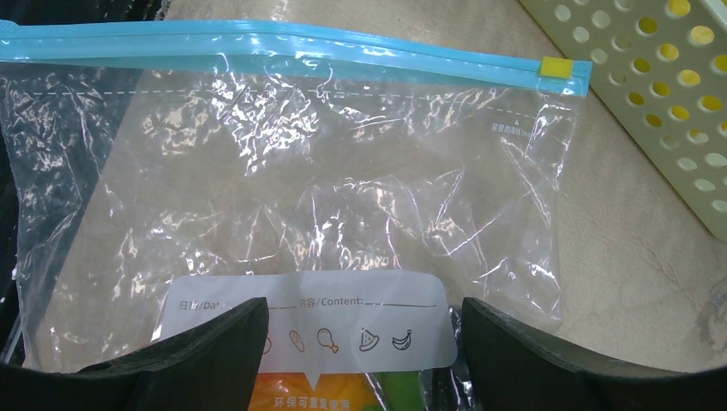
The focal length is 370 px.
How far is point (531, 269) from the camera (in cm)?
21.1
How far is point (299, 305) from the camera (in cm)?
14.9
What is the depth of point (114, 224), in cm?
19.1
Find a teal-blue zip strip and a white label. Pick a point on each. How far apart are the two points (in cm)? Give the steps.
Teal-blue zip strip: pixel (114, 42), depth ≈ 15.1 cm
White label: pixel (359, 321), depth ≈ 14.2 cm
Offset across the image ≈ 15.1 cm
Depth offset = 15.1 - 14.2 = 0.9 cm
Total distance = √(offset across the image² + depth offset²) = √(15.1² + 0.9²) = 15.1 cm
